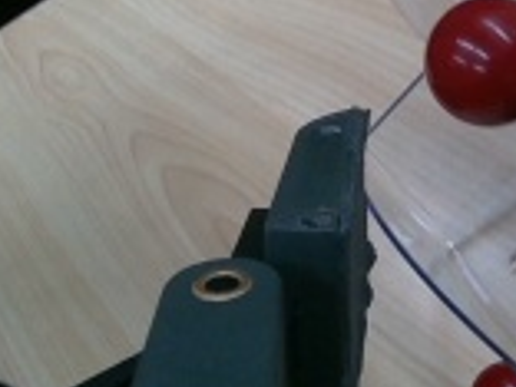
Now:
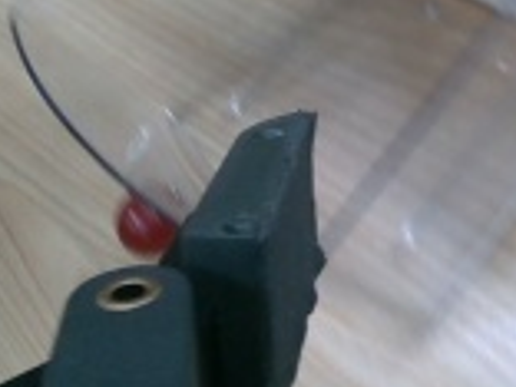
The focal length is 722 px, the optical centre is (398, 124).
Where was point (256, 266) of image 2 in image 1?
on the gripper
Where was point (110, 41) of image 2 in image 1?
[396, 147]
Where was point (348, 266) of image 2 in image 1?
out of view
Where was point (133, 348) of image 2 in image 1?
on the gripper
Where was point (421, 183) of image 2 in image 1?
out of view
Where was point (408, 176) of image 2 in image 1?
out of view
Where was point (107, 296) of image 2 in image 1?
on the gripper
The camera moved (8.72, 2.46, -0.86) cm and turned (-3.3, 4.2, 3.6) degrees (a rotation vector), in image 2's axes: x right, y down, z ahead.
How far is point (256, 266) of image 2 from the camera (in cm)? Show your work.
Match in image 1: it moves with the camera, so can't triangulate
Depth ~ 7.1 cm
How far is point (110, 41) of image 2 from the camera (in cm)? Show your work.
Match in image 1: (396, 147)
Lens distortion: small
With the camera's turn undone = (396, 147) rotated by (3.3, -4.2, -3.6) degrees = (343, 107)
Parallax in x = 343 - 110 = 233 px
Pixels from centre = 343 - 398 = -55 px
Depth = (focal length * move right - pixels from centre * move ahead) / parallax = (722 * 8.72 - (-55) * (-0.86)) / 233 = (6295.84 - 47.3) / 233 = 6248.54 / 233 = 26.8 cm
